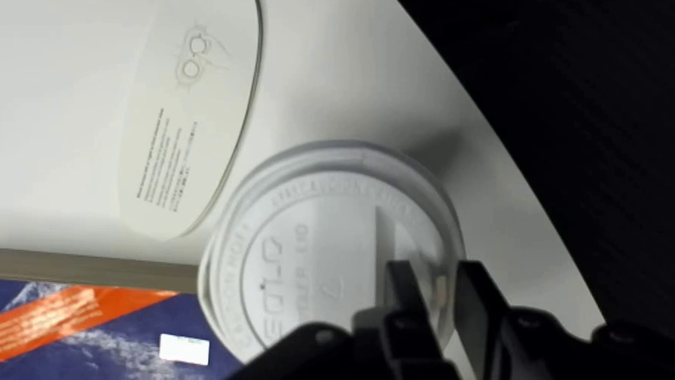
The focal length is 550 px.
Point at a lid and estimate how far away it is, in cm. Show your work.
Pixel: (338, 208)
Edges: (203, 259), (460, 235)
Apparent size = √((460 - 203)² + (259 - 235)²) = 258 px
Real size ≈ 8.6 cm
Depth = focal length · real size / apparent size = 550 · 8.6 / 258 = 18.3 cm
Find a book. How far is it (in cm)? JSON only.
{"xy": [77, 351], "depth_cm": 29.8}
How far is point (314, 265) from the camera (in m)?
0.180
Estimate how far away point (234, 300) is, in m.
0.185
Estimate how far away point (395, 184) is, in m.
0.174
